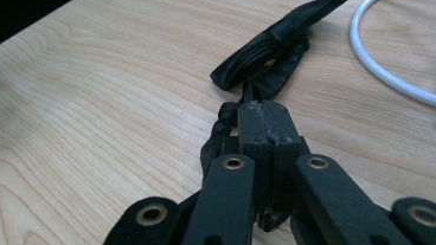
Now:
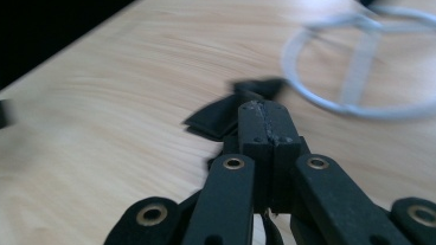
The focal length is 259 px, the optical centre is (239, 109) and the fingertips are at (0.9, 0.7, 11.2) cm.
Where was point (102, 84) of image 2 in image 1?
[111, 47]
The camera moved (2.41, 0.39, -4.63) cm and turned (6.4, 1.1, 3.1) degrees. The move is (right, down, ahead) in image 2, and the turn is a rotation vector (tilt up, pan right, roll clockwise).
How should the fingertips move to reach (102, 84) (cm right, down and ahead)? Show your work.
In image 1: (111, 47)
Lens distortion: small
With the camera's turn undone = (111, 47) rotated by (-6.4, -1.1, -3.1) degrees = (105, 83)
Shift in x = 105 - 102 = 3 px, too small to triangulate
Depth by eye ≈ 28.7 cm
Right of the camera ≈ -15.4 cm
Down from the camera ≈ -2.8 cm
Offset = (right, down, depth) - fingertips = (-15.4, -2.8, 28.7) - (0.9, 0.7, 11.2) = (-16.3, -3.5, 17.5) cm
Would the fingertips close on that exact spot? no
